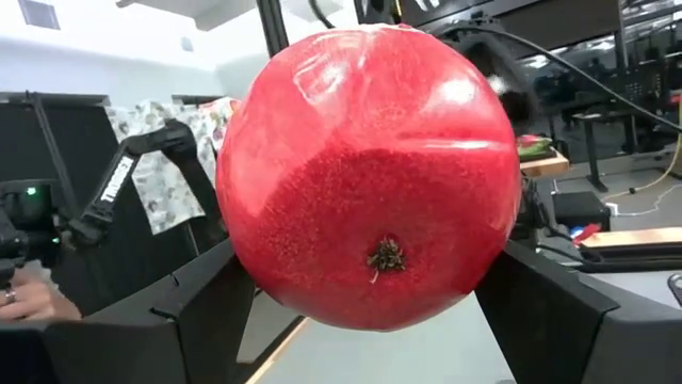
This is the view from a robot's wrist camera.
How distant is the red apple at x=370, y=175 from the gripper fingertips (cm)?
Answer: 4.7 cm.
